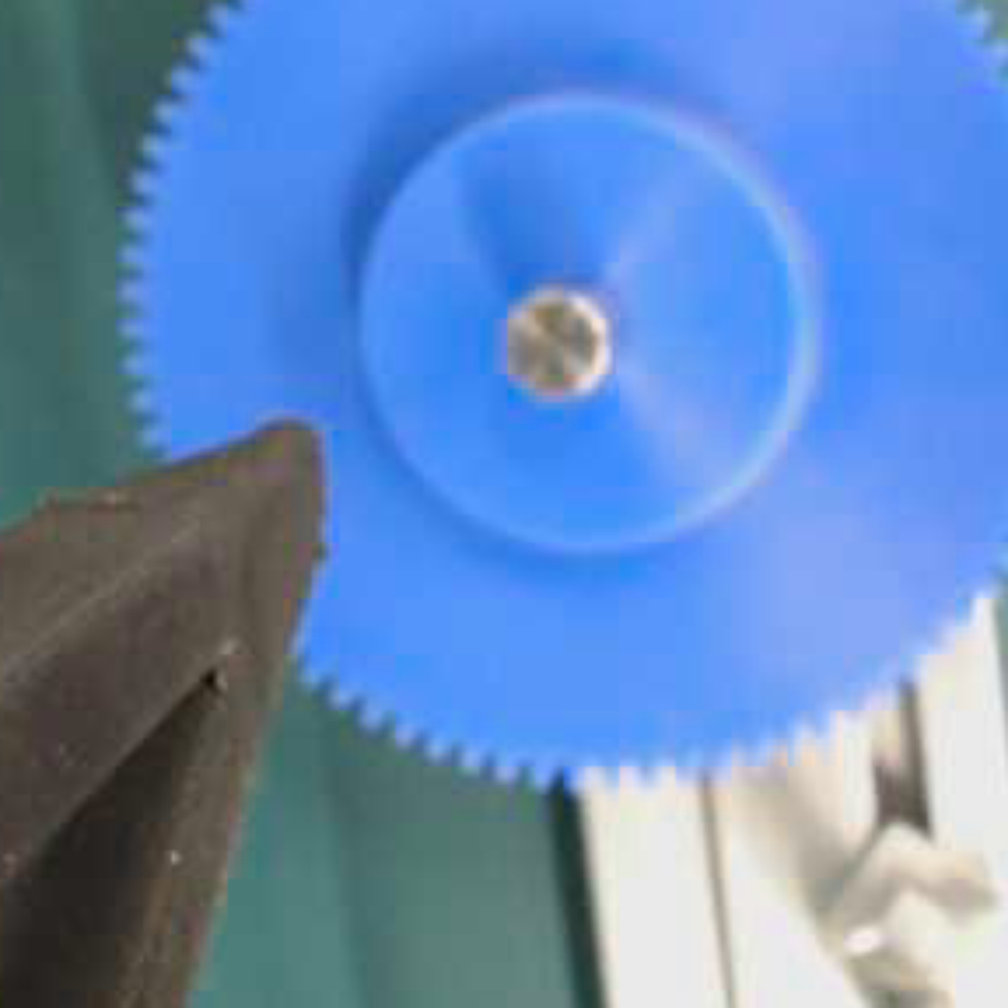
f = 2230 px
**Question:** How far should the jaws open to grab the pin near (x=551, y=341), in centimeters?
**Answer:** 1.1 centimeters

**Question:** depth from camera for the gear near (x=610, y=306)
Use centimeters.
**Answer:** 25.4 centimeters

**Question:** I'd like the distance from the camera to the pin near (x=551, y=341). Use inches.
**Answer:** 9.6 inches

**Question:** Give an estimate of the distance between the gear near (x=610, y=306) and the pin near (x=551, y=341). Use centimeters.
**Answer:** 1.3 centimeters

